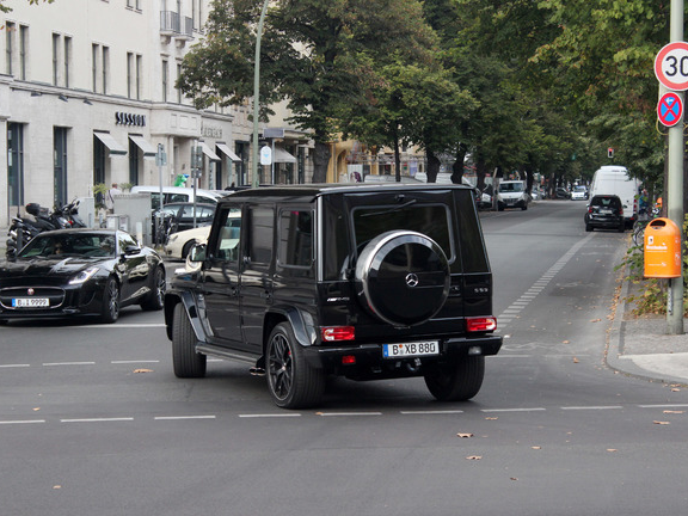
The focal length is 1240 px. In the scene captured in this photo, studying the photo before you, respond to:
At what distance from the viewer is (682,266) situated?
15624 mm

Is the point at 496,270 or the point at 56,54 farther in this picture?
the point at 56,54

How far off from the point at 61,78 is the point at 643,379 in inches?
1642

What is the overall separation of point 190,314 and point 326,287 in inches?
103

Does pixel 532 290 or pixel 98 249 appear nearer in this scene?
pixel 98 249

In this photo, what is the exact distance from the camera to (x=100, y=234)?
60.8 ft

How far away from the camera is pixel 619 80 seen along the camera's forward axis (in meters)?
18.8

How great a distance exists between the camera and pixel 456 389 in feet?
34.4

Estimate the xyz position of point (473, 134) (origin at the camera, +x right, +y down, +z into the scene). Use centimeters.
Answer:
(715, -682, 6857)

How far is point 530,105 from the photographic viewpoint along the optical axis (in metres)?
70.6

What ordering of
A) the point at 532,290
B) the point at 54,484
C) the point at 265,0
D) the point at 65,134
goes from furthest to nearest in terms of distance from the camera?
the point at 65,134 → the point at 265,0 → the point at 532,290 → the point at 54,484

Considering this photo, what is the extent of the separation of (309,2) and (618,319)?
35678 mm

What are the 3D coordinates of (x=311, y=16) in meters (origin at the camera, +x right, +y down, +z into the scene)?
(-1.36, -10.00, 51.48)

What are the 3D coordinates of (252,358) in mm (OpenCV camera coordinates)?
(-787, 869, 10725)

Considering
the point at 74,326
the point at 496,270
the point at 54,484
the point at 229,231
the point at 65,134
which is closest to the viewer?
the point at 54,484

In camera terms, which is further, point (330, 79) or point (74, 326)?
point (330, 79)

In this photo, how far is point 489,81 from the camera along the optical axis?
67.3 meters

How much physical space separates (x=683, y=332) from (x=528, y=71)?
444 inches

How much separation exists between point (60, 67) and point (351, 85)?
1202 centimetres

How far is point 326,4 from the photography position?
50.4 m

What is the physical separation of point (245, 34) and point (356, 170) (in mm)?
28615

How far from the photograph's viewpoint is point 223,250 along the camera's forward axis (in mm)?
11384

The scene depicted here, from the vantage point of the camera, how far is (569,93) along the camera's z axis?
24357mm
